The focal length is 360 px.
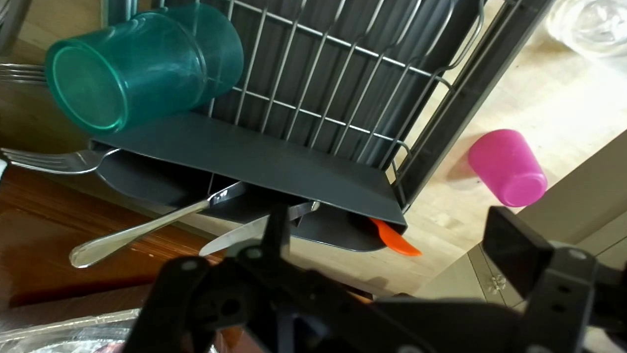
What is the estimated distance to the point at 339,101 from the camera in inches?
15.92

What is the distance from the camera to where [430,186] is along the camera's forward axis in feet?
1.762

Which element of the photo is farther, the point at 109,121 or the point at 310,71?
the point at 310,71

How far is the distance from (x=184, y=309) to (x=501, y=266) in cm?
11.9

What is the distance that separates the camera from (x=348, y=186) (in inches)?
15.38

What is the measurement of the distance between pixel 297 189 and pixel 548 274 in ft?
0.880

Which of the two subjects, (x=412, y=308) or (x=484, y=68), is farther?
(x=484, y=68)

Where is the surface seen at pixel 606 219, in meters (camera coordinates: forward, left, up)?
(0.850, -0.691, -0.101)

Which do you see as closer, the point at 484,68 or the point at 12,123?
the point at 484,68

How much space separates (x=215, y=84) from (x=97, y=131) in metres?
0.104

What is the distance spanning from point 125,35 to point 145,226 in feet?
0.497

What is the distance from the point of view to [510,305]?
3.089ft

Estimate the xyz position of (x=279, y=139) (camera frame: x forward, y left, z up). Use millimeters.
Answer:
(427, 40, 44)

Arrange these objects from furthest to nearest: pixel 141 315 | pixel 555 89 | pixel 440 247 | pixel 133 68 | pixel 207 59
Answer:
pixel 440 247
pixel 555 89
pixel 207 59
pixel 133 68
pixel 141 315

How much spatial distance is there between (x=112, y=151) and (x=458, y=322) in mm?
340

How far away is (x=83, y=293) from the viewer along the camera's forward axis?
433 millimetres

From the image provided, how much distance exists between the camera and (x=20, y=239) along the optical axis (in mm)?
381

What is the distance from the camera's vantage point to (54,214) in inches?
14.48

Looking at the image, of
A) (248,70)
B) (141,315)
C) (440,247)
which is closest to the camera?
(141,315)

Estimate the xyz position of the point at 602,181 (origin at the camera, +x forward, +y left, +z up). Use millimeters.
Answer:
(883, -707, -13)

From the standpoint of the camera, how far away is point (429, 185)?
53.6 cm

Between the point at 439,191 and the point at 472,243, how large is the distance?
0.141 m

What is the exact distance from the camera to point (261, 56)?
371 millimetres
